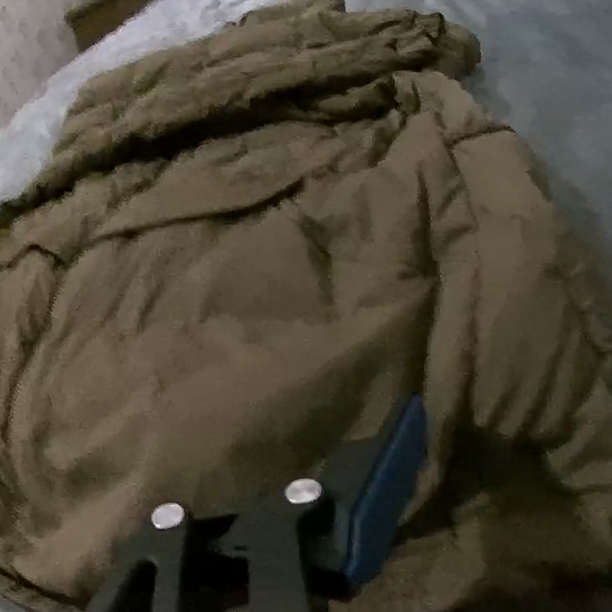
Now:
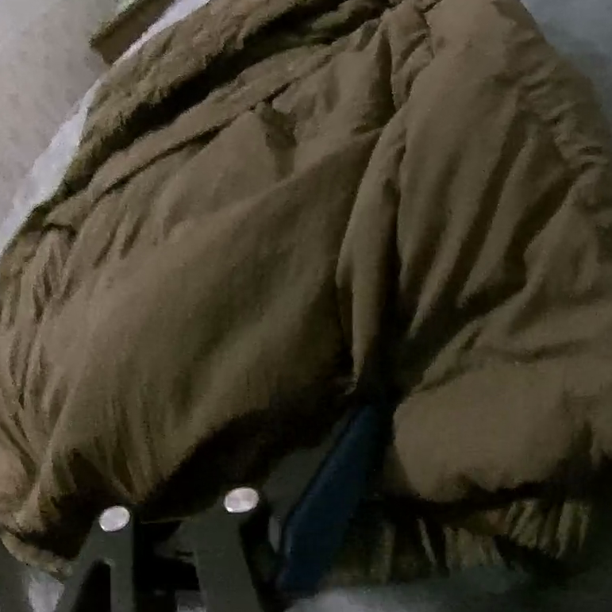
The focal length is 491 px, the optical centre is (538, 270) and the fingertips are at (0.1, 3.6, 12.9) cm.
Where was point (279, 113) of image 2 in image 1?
[312, 222]
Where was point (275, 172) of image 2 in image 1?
[321, 296]
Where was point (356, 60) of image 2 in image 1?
[388, 190]
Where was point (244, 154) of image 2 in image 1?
[288, 268]
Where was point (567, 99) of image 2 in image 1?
[592, 292]
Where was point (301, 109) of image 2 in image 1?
[332, 224]
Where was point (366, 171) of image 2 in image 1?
[432, 336]
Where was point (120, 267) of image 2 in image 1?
[140, 344]
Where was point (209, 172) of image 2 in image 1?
[248, 276]
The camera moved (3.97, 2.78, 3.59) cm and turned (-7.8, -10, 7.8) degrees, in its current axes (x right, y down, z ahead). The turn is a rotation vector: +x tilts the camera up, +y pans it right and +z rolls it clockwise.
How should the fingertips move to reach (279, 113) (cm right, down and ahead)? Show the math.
Same point in image 1: (312, 222)
Lens distortion: too large to triangulate
Depth by eye: about 18.0 cm
Right of the camera: about -11.0 cm
Down from the camera: about -6.7 cm
Offset = (right, down, depth) - fingertips = (-11.0, -6.7, 18.0) - (0.1, 3.6, 12.9) = (-11.1, -10.3, 5.1) cm
Between the fingers? no
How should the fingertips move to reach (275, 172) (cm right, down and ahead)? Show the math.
Same point in image 1: (321, 296)
Lens distortion: too large to triangulate
Depth by eye: about 14.9 cm
Right of the camera: about -9.0 cm
Down from the camera: about -3.4 cm
Offset = (right, down, depth) - fingertips = (-9.0, -3.4, 14.9) - (0.1, 3.6, 12.9) = (-9.1, -7.0, 2.0) cm
Between the fingers? no
